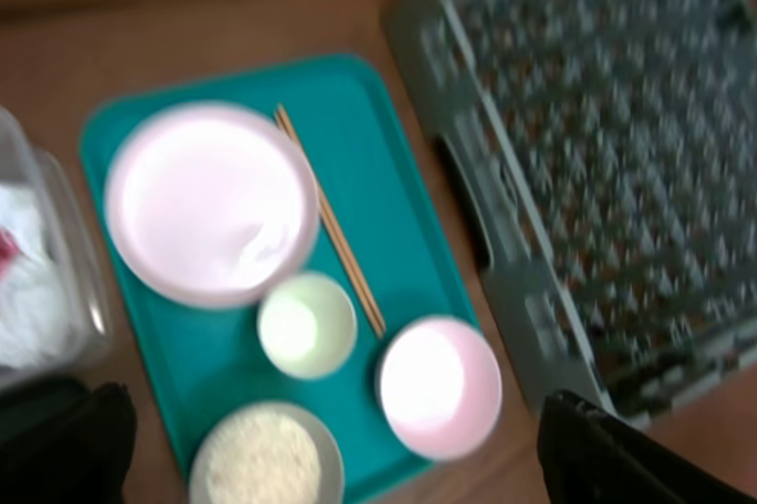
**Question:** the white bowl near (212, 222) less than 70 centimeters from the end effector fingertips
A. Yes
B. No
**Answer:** A

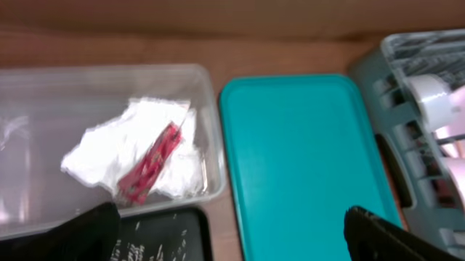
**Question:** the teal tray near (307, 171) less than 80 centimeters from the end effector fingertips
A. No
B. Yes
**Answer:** B

